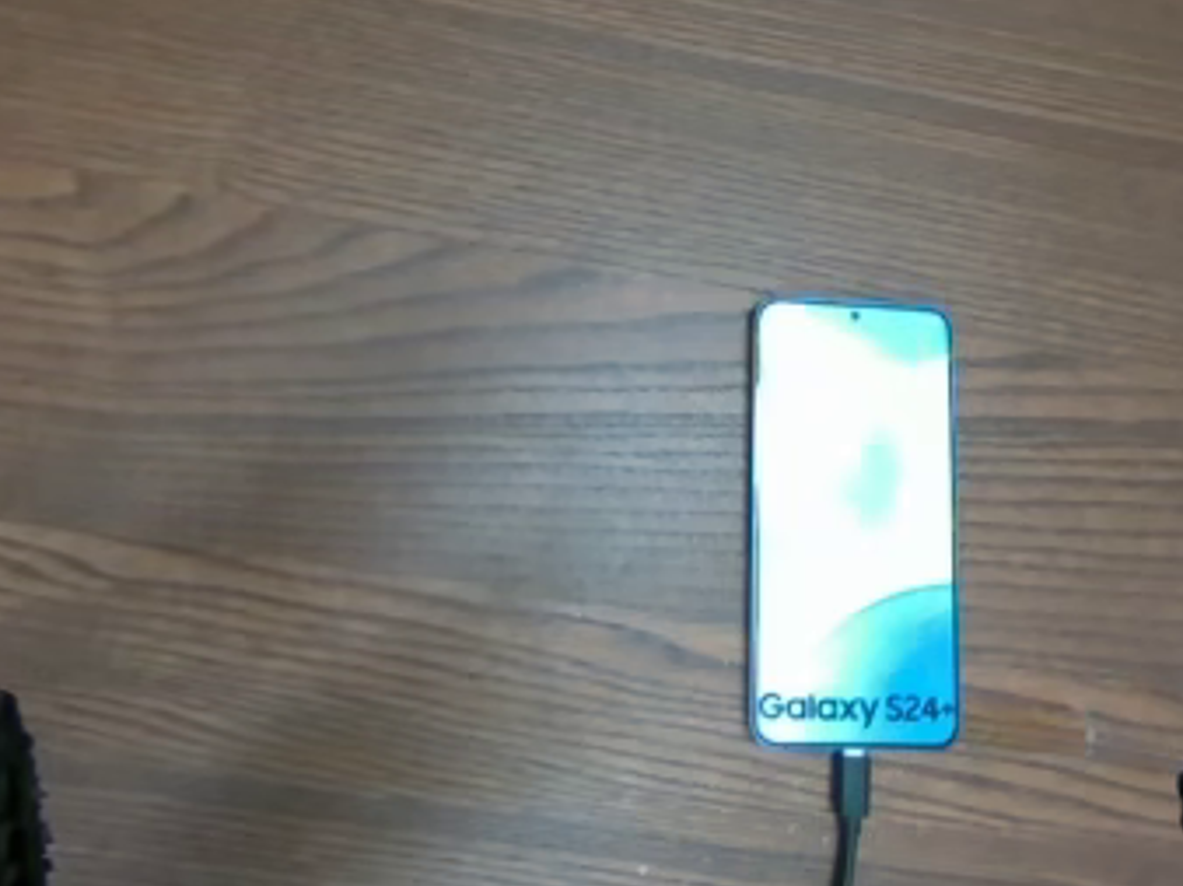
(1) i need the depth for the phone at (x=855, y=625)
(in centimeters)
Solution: approx. 39.8 cm
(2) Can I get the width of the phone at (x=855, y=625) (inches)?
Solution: approx. 2.9 in
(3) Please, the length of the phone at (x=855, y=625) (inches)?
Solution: approx. 6.2 in
